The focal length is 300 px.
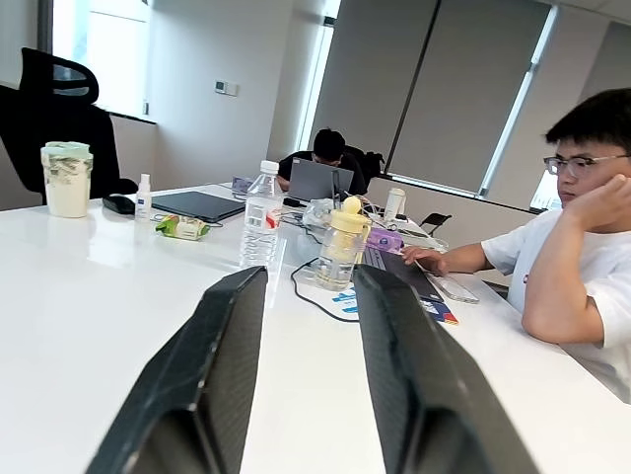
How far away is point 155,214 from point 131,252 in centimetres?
31.4

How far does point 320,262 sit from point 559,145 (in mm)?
608

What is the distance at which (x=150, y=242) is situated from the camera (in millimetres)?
699

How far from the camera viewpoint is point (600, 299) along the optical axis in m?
0.586

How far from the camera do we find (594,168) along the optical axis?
24.40 inches

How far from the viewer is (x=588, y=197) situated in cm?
59.3

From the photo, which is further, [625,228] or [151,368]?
[625,228]

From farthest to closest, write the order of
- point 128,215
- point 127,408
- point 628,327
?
point 128,215, point 628,327, point 127,408

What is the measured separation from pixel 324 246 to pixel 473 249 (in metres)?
0.621

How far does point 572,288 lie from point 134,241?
3.039 feet

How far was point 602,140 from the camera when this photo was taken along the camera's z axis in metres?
0.604

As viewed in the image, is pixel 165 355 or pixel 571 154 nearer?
pixel 165 355

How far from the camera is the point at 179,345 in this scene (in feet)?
0.198

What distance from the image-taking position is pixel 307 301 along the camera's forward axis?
1.931 ft

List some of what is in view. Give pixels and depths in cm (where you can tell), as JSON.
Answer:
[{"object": "black chair", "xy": [55, 110]}, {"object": "yellow bottle", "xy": [342, 241], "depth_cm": 66.6}, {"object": "dark laptop", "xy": [199, 205]}]

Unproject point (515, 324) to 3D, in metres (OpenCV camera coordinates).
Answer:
(0.471, 0.165, 0.705)

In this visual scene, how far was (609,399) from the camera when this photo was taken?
1.586ft

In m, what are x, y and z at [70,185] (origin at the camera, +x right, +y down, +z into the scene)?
(-0.570, -0.161, 0.699)
